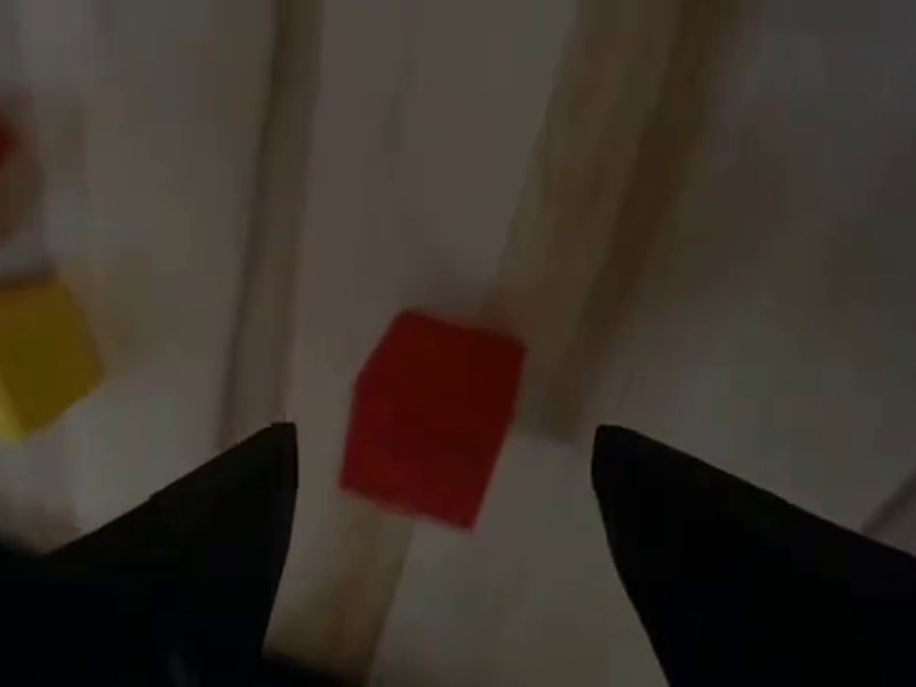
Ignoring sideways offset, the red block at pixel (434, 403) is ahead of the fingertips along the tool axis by 1cm.
